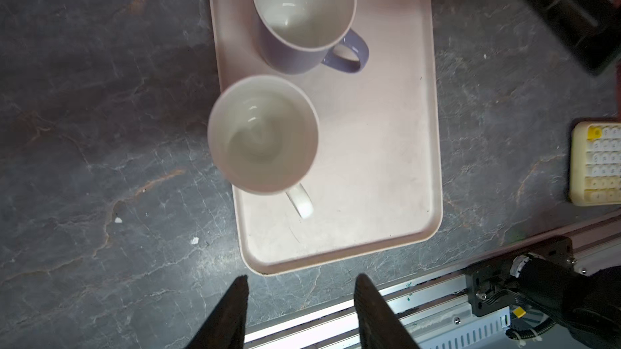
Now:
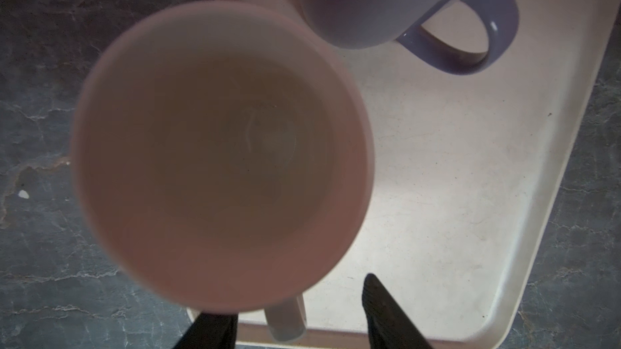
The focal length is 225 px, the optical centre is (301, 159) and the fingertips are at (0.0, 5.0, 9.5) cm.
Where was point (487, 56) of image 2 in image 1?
[360, 62]
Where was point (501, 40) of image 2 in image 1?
[363, 54]
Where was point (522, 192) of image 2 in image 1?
[422, 126]
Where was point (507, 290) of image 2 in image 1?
[434, 189]
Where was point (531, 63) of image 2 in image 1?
[398, 53]
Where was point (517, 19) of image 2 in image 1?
[366, 44]
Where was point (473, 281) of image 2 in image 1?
[413, 190]
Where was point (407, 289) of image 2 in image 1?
[375, 208]
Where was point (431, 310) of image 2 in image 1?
[394, 217]
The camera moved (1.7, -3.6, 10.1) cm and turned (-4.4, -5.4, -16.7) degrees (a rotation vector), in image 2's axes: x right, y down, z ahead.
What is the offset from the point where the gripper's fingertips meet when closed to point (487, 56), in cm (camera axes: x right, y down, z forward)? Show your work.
Match in image 1: (360, 62)
Lens distortion: small, but non-square pixels can throw off triangulation
Depth ~ 10.2 cm
Right of the camera ~ 8.5 cm
Down from the camera ~ -4.4 cm
From the fingertips = (right, down, depth) - fingertips = (8.5, -4.4, 10.2) - (0.0, 5.0, 9.5) = (8.5, -9.4, 0.7) cm
Between the fingers? no
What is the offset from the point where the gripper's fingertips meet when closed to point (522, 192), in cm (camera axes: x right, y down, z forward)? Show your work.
Match in image 1: (422, 126)
Lens distortion: small
Corrected for the turn = (422, 126) rotated by (4.4, 5.4, 16.7) degrees = (459, 148)
Parallax in x = 459 - 522 = -63 px
Pixels from centre = 459 - 301 = 158 px
Depth = (focal length * move right - pixels from centre * move ahead) / parallax = (225 * 1.7 - 158 * 10.1) / (-63) = (382.5 - 1595.8) / (-63) = -1213.3 / (-63) = 19.3 cm
Right of the camera ~ 19.1 cm
Down from the camera ~ 2.7 cm
From the fingertips = (right, down, depth) - fingertips = (19.1, 2.7, 19.3) - (0.0, 5.0, 9.5) = (19.1, -2.3, 9.8) cm
Between the fingers? no
